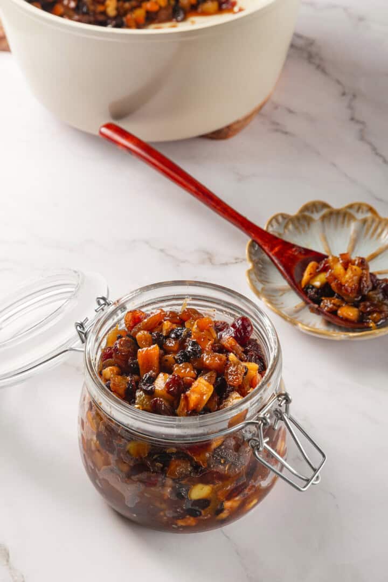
Input: How far is the jar rim from me, looking through this camera?
Output: ~43.8 centimeters.
Input: Estimate how far the glass jar seen at (185, 447) lies from pixel (23, 31) in the physical scene.
Output: ~32.3 centimeters.
Input: Estimate the camera's range to the glass jar seen at (185, 447).
Output: ~44.8 centimeters.
Input: Estimate how far from the lens pixel (23, 31) is.
Output: ~64.5 centimeters.
